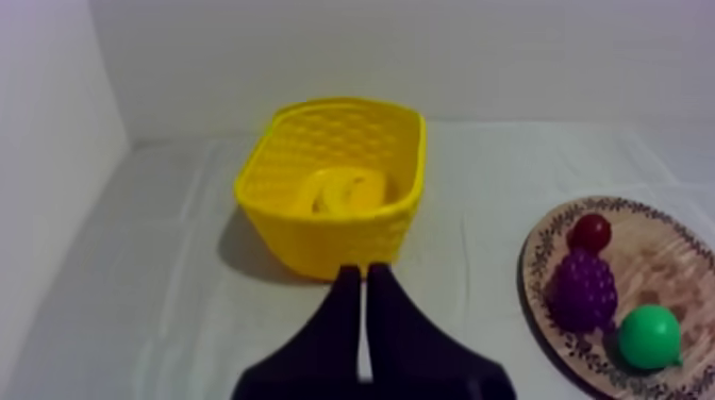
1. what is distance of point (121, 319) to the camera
0.413 m
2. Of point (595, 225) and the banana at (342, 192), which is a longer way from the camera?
the banana at (342, 192)
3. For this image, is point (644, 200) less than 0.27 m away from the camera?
no
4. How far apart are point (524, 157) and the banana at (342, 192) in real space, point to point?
0.296 m
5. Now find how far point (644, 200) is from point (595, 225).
0.181 m
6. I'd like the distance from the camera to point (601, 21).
0.572 m
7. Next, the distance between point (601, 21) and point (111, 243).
0.864 m
